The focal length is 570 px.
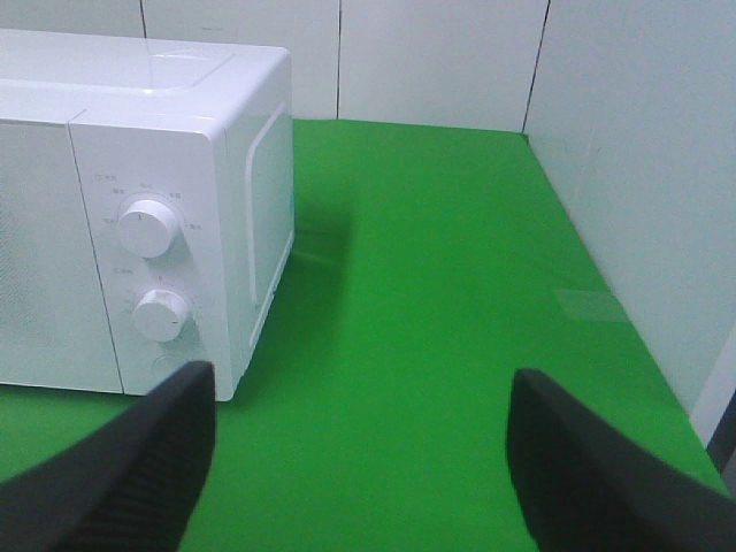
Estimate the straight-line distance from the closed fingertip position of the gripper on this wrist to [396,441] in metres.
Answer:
0.367

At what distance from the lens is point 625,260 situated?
0.649 m

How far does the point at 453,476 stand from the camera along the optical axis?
1.448 feet

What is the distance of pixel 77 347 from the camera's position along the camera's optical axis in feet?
1.498

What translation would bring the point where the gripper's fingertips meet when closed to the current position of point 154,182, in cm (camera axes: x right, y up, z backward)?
(-14.1, 7.9, -25.9)

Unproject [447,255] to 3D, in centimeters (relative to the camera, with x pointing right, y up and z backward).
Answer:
(9.8, -0.1, -71.3)

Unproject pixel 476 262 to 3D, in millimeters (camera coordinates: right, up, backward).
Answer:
(132, -9, -704)

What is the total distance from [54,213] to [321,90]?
744mm

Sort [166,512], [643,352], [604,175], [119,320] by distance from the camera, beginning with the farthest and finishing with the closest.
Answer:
1. [604,175]
2. [643,352]
3. [119,320]
4. [166,512]

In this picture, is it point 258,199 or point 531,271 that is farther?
point 531,271

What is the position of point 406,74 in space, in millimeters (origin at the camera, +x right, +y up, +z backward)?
(68, 330, -1052)

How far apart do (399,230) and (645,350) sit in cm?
32.3

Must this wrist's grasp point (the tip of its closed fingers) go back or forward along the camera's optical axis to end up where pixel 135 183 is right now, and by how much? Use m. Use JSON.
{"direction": "forward", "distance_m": 0.260}

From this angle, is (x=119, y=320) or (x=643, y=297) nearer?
(x=119, y=320)

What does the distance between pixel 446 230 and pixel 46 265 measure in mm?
486

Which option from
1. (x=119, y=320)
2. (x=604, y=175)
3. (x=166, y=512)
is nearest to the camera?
(x=166, y=512)

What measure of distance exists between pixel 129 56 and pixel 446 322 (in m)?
0.389

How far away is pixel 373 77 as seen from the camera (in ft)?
3.468

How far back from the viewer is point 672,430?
497 millimetres

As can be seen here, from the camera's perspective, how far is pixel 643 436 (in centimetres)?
48.8

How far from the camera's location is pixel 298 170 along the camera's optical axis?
91.7 cm

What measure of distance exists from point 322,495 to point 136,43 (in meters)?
0.435

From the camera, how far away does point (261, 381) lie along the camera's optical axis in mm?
515

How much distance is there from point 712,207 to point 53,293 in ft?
1.764

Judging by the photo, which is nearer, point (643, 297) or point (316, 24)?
point (643, 297)

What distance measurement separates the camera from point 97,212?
394mm

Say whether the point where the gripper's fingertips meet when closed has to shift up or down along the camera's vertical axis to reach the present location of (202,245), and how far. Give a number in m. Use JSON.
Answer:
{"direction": "up", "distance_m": 0.038}
